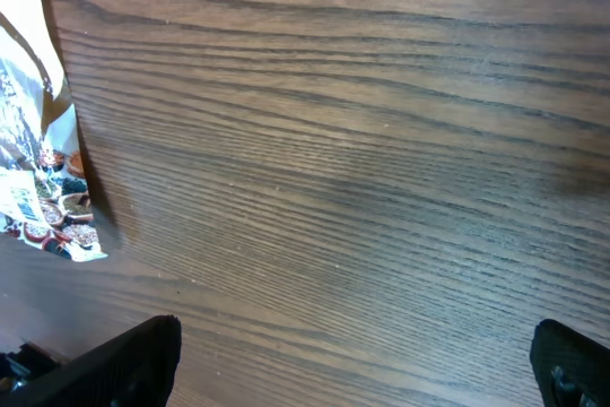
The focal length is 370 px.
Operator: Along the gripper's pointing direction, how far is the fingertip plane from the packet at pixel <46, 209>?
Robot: 12.0 cm.
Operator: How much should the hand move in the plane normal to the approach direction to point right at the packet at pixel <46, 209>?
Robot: 18.5 cm left / 2.2 cm down.
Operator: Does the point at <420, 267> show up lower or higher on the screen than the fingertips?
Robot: Higher.
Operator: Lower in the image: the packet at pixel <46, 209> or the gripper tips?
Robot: The gripper tips.
